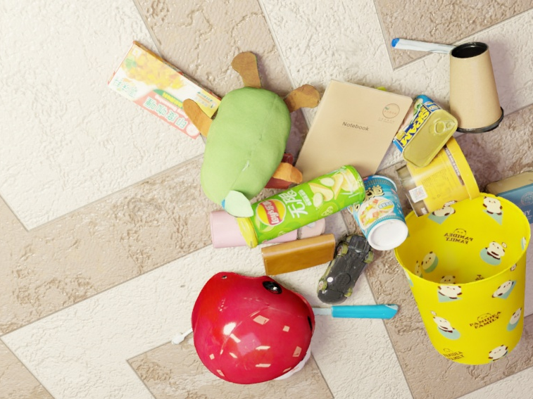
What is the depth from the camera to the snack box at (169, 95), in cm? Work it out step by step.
Edges: (124, 57), (212, 116)
Physical size across the view ≈ 16.1 cm
Size in pixels = √((212 - 124)² + (116 - 57)²) = 106 px
Focal length ≈ 650 px
Depth = focal length · physical size / size in pixels = 650 · 16.1 / 106 = 98.7 cm
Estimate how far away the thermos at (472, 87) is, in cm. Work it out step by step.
Edges: (462, 43), (483, 132)
Physical size across the view ≈ 15.0 cm
Size in pixels = √((483 - 462)² + (132 - 43)²) = 91 px
Depth = focal length · physical size / size in pixels = 650 · 15.0 / 91 = 107.1 cm
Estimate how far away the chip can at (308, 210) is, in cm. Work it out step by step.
Edges: (240, 231), (362, 180)
Physical size across the view ≈ 22.2 cm
Size in pixels = √((362 - 240)² + (231 - 180)²) = 132 px
Depth = focal length · physical size / size in pixels = 650 · 22.2 / 132 = 109.3 cm
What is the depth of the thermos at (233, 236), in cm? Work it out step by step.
Edges: (210, 229), (325, 229)
Physical size across the view ≈ 20.1 cm
Size in pixels = 325 - 210 = 115 px
Depth = focal length · physical size / size in pixels = 650 · 20.1 / 115 = 113.6 cm
